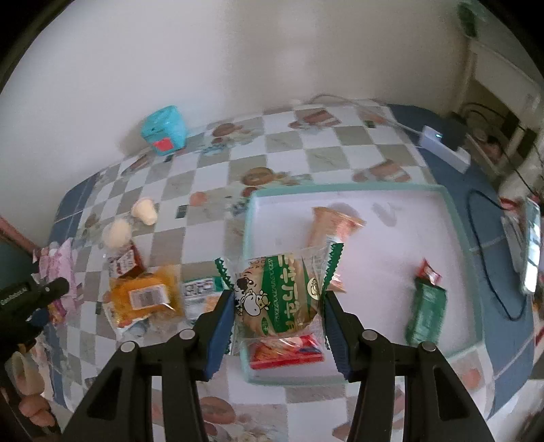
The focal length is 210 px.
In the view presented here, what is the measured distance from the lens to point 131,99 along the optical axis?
12.21 inches

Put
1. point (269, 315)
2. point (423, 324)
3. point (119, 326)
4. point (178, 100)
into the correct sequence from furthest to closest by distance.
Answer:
point (178, 100)
point (119, 326)
point (423, 324)
point (269, 315)

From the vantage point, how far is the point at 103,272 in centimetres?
28.9

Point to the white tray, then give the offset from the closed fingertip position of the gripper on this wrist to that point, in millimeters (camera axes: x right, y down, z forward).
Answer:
[445, 211], offset (253, -79, 105)

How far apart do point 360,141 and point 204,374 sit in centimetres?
39.0

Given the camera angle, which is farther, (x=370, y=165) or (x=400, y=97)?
(x=400, y=97)

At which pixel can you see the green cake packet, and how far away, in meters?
(279, 293), 0.108 meters

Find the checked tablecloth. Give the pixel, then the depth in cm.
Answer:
[319,156], 31.9 cm

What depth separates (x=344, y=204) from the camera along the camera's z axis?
272 mm

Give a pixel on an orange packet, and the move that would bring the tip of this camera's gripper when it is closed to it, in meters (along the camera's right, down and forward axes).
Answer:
(330,227), offset (0.057, -0.049, 0.086)

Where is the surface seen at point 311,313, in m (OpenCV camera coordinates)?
(0.019, 0.038, 0.103)

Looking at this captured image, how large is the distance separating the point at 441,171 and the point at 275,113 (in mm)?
355

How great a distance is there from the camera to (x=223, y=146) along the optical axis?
370 millimetres

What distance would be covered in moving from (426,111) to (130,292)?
724 mm

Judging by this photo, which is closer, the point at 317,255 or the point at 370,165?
the point at 317,255

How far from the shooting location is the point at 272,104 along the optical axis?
1.301ft

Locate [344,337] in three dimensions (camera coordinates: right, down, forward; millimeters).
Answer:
(27, 38, 72)

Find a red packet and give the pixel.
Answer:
(285,354)

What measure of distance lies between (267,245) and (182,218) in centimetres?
14.9

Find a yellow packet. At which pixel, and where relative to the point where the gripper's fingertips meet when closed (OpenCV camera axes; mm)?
(142,295), offset (-164, 31, 83)

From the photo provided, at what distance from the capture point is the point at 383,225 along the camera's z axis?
25.1cm

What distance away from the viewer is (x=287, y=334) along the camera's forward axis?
0.102 m

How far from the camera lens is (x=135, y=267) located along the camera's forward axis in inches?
10.23
